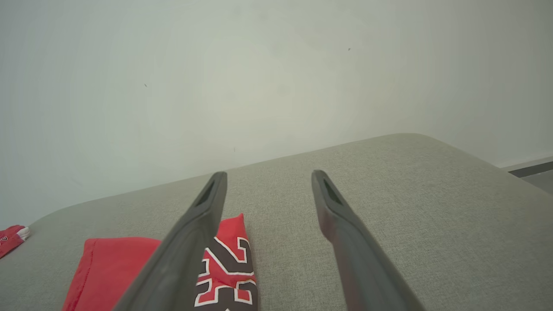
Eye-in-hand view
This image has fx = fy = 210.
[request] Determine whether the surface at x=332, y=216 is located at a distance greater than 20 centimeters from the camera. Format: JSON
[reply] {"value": false}
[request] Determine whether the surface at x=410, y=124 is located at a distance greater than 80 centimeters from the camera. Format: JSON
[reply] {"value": false}
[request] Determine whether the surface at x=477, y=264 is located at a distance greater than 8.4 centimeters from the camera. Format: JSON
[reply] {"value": true}
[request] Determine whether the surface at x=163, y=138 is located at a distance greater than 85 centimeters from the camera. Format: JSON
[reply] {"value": false}
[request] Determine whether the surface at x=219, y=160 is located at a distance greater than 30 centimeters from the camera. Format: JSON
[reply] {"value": true}
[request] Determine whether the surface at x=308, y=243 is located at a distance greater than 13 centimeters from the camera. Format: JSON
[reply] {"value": true}
